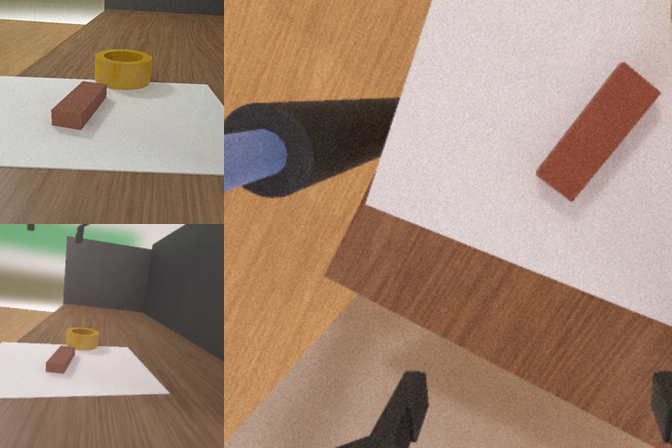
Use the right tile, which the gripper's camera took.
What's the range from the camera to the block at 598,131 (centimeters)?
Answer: 36.1
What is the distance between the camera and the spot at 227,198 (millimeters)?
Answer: 1234
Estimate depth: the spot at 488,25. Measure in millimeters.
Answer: 378
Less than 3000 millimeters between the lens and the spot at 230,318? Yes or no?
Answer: Yes
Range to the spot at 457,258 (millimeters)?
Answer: 454
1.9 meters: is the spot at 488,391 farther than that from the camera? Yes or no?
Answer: No
